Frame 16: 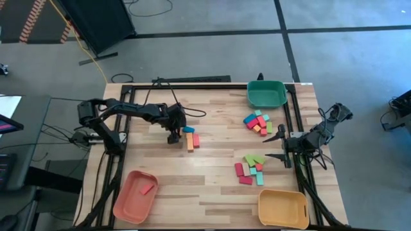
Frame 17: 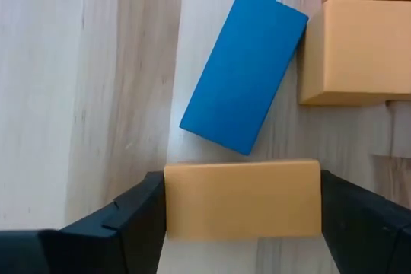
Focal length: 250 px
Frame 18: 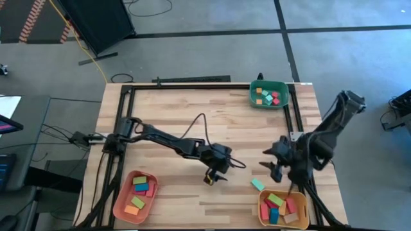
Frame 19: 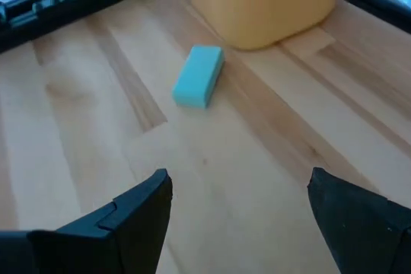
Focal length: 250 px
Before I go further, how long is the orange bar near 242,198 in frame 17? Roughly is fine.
around 2in
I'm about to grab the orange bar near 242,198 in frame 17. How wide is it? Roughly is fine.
Probably around 1in.
